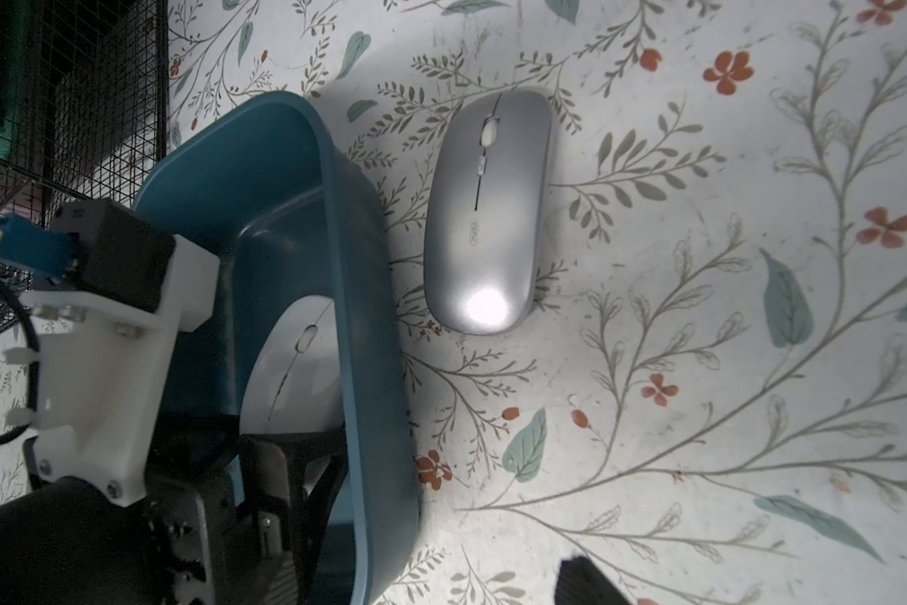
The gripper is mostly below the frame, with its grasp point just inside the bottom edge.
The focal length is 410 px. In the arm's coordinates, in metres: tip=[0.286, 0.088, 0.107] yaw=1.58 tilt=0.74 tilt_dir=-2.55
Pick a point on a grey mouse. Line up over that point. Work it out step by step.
Grey mouse: pixel (484, 207)
Going straight down, the gripper lands at: (533, 493)
Gap right in the picture ≈ -0.013 m
Gap up in the picture ≈ 0.121 m
Picture right, in the arm's axes = (cos(yaw), sin(yaw)) = (cos(1.58), sin(1.58)) = (-0.009, 1.000)
Picture up, in the arm's axes = (-sin(yaw), cos(yaw)) = (-1.000, -0.009)
Move = gap right × picture right + gap up × picture up = -0.013 × (-0.009, 1.000) + 0.121 × (-1.000, -0.009) = (-0.121, -0.014) m
New position = tip + move = (0.286, 0.088) + (-0.121, -0.014) = (0.165, 0.074) m
Length of the move = √((-0.121)² + (-0.014)²) = 0.122 m
Already lined up (within 0.02 m)? 0.122 ≥ 0.02, so no
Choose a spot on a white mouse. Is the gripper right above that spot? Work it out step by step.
White mouse: pixel (295, 381)
Going straight down, the gripper lands at: (533, 493)
Gap right in the picture ≈ -0.099 m
Gap up in the picture ≈ 0.047 m
Picture right, in the arm's axes = (cos(yaw), sin(yaw)) = (cos(1.58), sin(1.58)) = (-0.009, 1.000)
Picture up, in the arm's axes = (-sin(yaw), cos(yaw)) = (-1.000, -0.009)
Move = gap right × picture right + gap up × picture up = -0.099 × (-0.009, 1.000) + 0.047 × (-1.000, -0.009) = (-0.046, -0.099) m
New position = tip + move = (0.286, 0.088) + (-0.046, -0.099) = (0.240, -0.011) m
Length of the move = √((-0.046)² + (-0.099)²) = 0.109 m
Lined up (within 0.02 m)? 0.109 ≥ 0.02, so no
